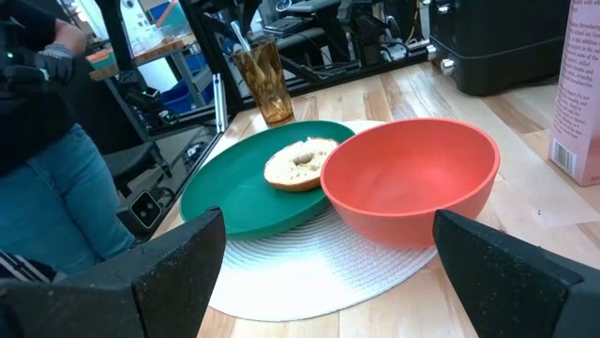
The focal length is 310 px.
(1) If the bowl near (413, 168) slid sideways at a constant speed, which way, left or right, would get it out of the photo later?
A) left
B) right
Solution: A
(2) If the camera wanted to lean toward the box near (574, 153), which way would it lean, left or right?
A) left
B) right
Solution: B
